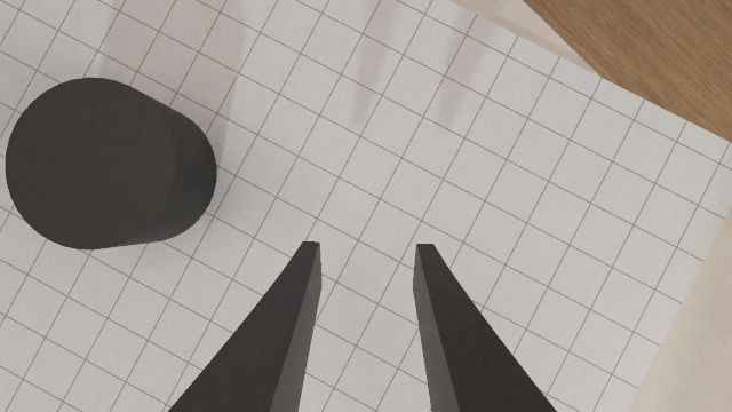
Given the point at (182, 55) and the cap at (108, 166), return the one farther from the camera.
The point at (182, 55) is further away.
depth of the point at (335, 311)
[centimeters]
It's 14.4cm away.
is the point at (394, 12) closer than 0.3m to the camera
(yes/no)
yes
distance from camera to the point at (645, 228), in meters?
I'd estimate 0.143m.
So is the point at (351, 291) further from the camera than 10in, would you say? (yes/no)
no
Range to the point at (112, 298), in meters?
The depth is 0.146m.
